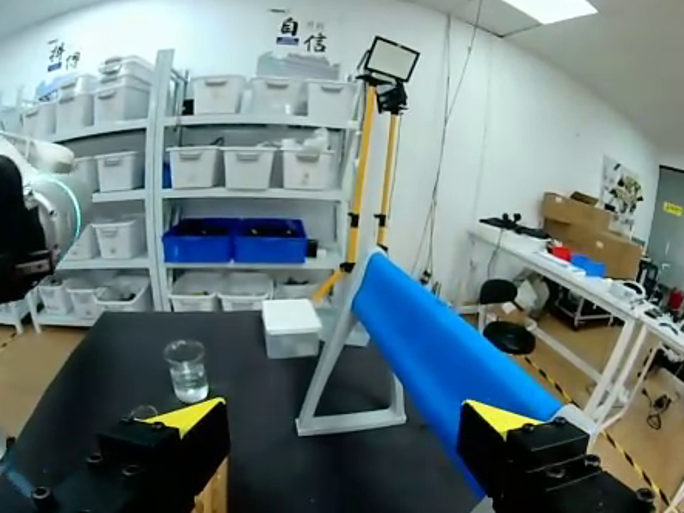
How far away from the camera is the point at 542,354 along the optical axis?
6.846ft

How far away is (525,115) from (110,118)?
10.967 ft

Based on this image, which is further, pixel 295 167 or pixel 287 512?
pixel 295 167

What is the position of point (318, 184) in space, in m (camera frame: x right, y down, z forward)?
(-0.129, -0.403, 1.794)

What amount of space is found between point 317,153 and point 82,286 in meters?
1.836

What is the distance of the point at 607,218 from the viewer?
279.5cm

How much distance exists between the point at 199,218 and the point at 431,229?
181.7 centimetres

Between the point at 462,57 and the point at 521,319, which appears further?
the point at 462,57

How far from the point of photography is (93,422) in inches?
13.50

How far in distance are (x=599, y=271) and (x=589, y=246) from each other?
111.0 centimetres

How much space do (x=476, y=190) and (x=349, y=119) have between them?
4.789 ft

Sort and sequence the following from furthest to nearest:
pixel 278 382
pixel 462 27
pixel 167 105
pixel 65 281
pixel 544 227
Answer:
pixel 544 227, pixel 462 27, pixel 65 281, pixel 167 105, pixel 278 382

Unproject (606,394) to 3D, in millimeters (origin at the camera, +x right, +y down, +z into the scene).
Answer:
(1769, 865, 1488)

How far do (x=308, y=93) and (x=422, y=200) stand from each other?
1.294m

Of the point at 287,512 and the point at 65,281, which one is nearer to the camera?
the point at 287,512

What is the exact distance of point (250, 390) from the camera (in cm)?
49.3

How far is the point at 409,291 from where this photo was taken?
265mm

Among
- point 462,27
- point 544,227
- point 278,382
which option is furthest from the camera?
point 544,227

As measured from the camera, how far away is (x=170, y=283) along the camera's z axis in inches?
73.50

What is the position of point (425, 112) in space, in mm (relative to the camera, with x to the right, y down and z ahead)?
(653, -1164, 2367)

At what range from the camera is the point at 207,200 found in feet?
7.246

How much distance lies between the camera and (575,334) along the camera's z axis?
2.388 m

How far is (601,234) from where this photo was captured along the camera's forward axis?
2312mm
